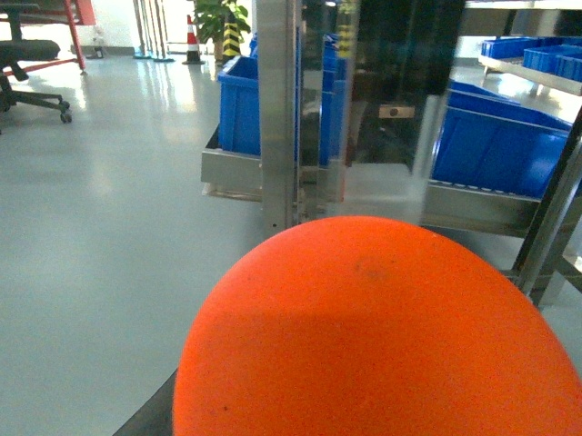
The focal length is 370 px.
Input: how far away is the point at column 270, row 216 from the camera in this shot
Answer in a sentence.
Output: It's 78.2 cm away.
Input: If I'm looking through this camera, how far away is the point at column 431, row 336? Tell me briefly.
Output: Estimated at 6.3 cm.
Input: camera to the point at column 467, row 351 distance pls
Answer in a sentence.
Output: The depth is 6.2 cm.
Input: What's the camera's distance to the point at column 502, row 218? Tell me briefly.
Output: 87.7 cm.
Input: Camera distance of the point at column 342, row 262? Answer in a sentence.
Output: I'd estimate 7.3 cm.
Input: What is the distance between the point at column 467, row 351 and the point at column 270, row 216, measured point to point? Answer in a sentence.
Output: It comes to 72.6 cm.
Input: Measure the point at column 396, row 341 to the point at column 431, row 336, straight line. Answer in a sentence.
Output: They're about 0.6 cm apart.
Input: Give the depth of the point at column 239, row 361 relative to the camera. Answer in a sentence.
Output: That's 6.5 cm.
